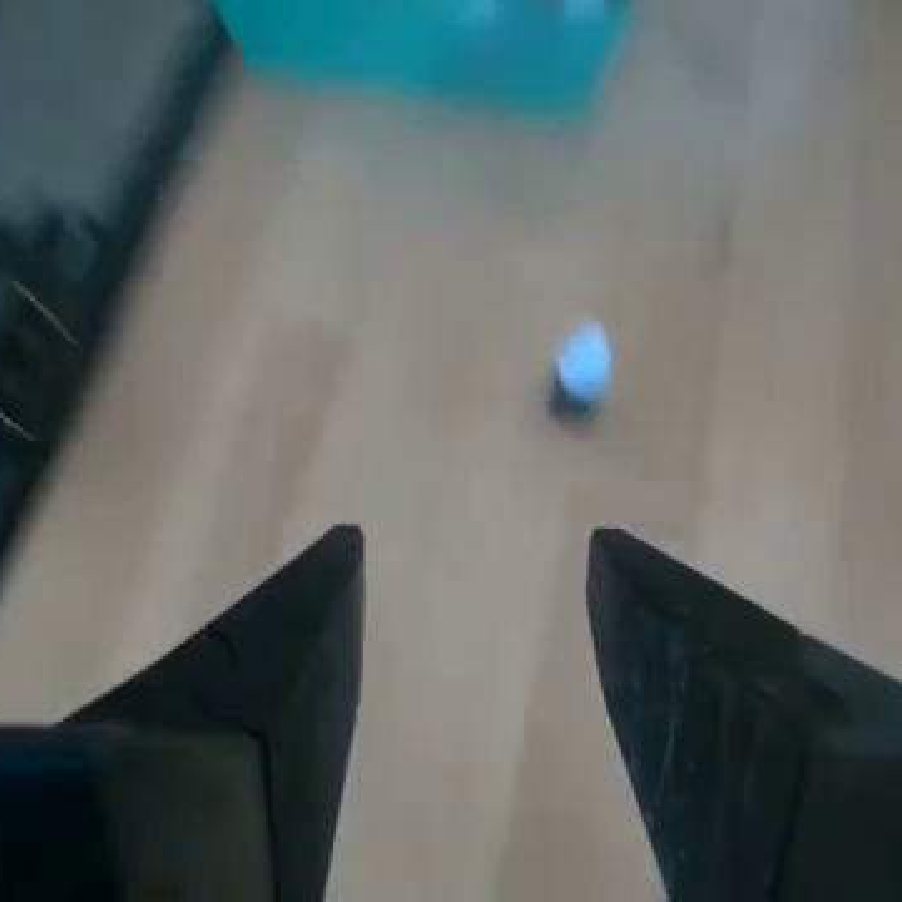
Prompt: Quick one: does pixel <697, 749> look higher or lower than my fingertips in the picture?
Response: Lower

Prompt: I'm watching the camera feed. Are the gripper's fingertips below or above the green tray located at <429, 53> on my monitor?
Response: Below

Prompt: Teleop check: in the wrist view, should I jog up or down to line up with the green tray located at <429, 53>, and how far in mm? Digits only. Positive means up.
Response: +90

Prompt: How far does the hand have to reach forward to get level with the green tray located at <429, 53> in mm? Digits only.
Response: 278

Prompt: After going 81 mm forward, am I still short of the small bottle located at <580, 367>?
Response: Yep

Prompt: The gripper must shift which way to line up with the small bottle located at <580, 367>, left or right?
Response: right

